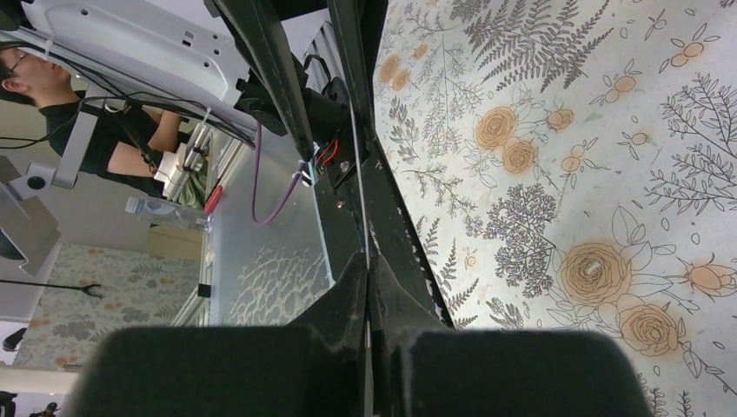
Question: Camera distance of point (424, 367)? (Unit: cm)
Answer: 3.1 cm

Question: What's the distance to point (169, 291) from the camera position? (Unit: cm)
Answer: 211.4 cm

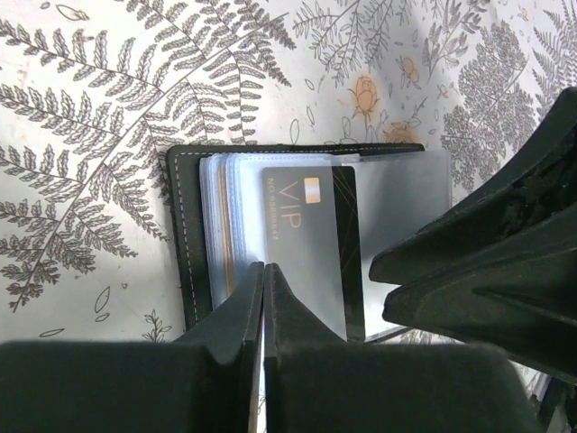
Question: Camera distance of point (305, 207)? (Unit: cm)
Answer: 16.4 cm

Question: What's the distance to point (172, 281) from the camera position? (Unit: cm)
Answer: 14.5 cm

